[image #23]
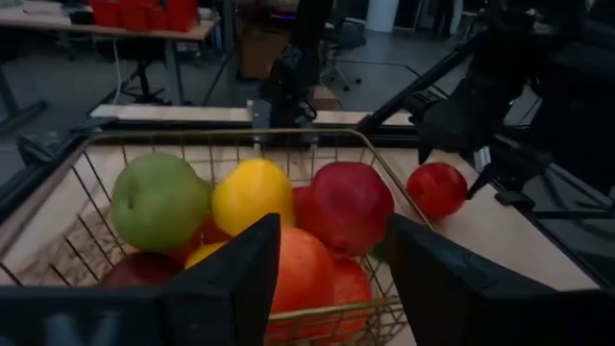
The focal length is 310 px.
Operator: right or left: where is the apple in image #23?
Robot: Left
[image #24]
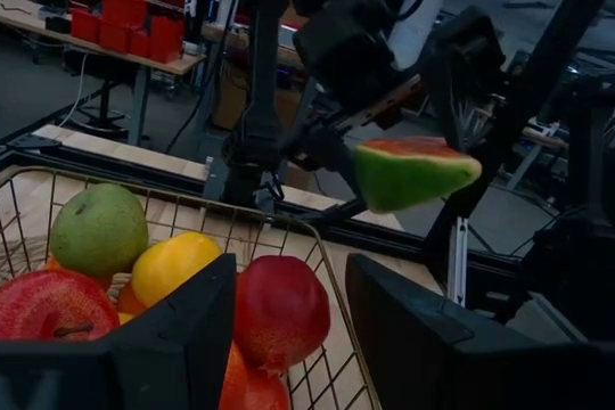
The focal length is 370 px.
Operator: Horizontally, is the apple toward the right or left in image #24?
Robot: Left
